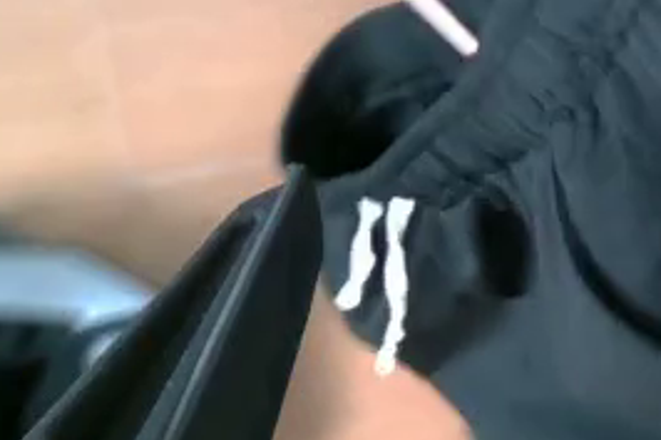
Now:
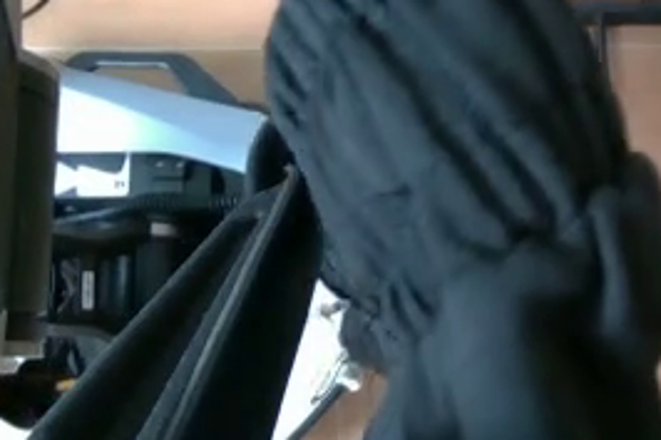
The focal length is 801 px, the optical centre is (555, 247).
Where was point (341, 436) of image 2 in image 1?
out of view
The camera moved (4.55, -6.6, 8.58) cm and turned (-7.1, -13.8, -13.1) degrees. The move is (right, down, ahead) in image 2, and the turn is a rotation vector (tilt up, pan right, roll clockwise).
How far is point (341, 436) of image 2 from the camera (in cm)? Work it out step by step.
Same point in image 1: out of view, so can't triangulate
Depth ~ 123.5 cm
